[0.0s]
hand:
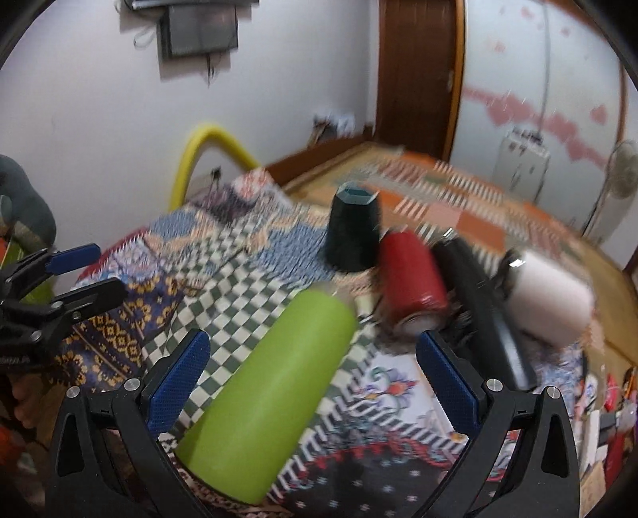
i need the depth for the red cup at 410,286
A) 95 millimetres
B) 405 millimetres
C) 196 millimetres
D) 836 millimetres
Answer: C)
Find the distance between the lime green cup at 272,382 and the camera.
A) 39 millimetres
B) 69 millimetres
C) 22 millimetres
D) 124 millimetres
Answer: D)
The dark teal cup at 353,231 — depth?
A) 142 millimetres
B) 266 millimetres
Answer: B)
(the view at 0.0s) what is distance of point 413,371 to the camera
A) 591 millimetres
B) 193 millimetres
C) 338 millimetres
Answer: B)
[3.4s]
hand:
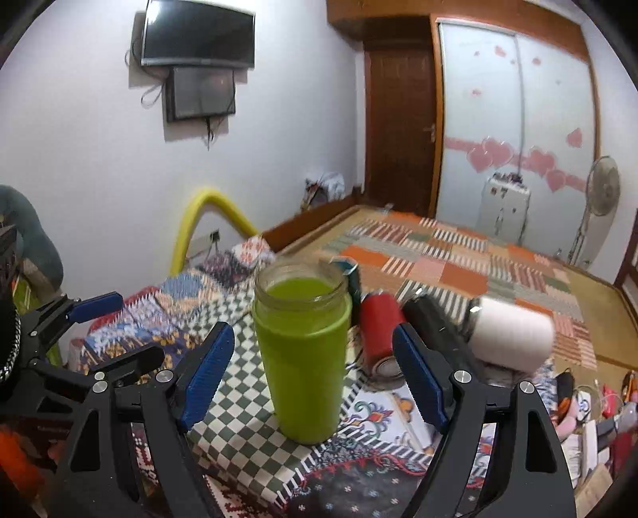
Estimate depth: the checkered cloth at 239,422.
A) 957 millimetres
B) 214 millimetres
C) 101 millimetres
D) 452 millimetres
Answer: B)
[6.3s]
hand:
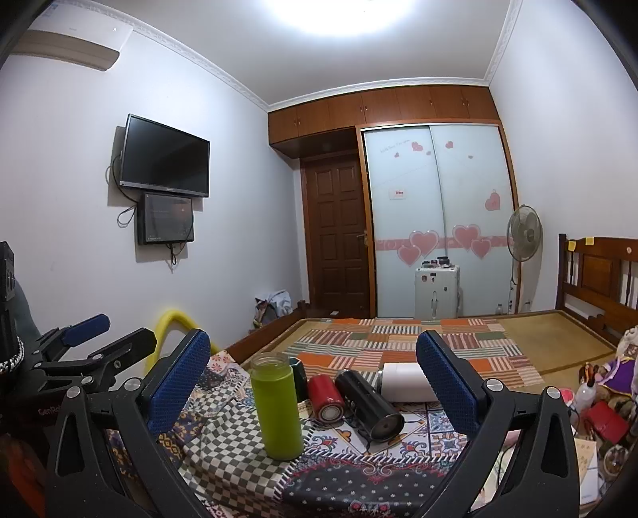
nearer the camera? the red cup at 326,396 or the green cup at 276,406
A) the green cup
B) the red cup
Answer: A)
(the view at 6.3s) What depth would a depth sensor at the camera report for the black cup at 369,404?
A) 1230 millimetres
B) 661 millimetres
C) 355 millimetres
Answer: C)
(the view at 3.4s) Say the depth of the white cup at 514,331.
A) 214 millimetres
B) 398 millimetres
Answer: A)
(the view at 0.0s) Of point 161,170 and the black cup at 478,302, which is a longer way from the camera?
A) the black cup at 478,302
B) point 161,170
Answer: B)
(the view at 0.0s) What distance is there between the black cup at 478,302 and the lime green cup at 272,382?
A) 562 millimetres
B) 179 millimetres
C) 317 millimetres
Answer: B)
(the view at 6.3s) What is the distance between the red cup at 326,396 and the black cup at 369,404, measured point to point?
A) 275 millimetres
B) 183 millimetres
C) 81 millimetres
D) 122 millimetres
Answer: C)
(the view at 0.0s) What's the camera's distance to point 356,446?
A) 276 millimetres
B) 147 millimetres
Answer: B)
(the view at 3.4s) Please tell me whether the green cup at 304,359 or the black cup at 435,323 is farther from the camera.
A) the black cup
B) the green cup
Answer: A)
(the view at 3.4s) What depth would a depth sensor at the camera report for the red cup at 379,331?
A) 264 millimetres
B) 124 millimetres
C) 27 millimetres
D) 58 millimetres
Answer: A)
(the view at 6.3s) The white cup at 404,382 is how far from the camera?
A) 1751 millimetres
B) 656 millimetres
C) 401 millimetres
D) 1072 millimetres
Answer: C)
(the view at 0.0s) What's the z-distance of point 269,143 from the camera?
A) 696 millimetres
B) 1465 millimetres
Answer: B)
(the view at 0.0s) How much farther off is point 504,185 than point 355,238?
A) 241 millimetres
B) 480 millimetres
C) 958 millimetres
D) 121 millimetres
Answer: C)
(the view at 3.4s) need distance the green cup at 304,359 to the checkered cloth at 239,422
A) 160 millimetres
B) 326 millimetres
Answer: A)
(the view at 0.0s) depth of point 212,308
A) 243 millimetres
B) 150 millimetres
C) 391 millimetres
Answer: A)
